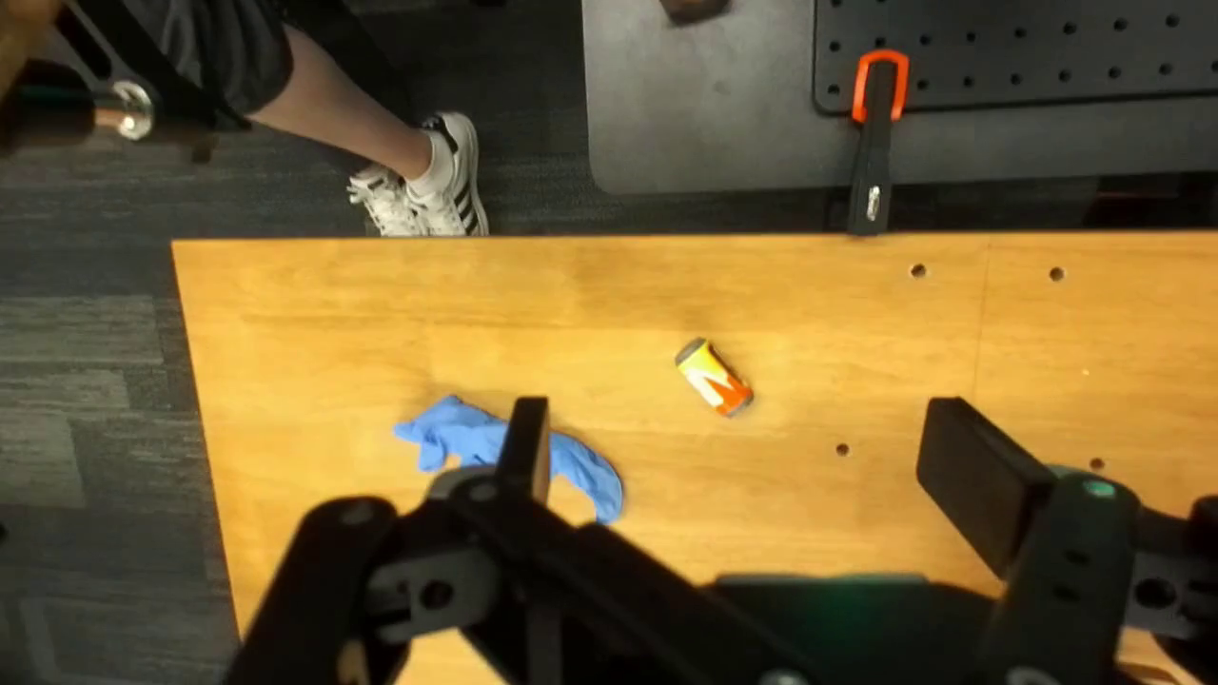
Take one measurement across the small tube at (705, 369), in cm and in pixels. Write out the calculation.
Physical size ≈ 5.7 cm
Edge pixels: (685, 345), (741, 410)
Size in pixels = √((741 − 685)² + (410 − 345)²) = 86 px
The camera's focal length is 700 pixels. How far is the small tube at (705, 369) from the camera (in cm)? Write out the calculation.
Distance from the camera = focal length × physical size / size in pixels = 700 × 5.7 / 86 = 46.4 cm
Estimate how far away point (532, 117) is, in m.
1.193
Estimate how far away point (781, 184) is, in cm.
45.9
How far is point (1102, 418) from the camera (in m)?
0.450
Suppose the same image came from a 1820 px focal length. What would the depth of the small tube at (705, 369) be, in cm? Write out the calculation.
Distance from the camera = focal length × physical size / size in pixels = 1820 × 5.7 / 86 = 120.6 cm
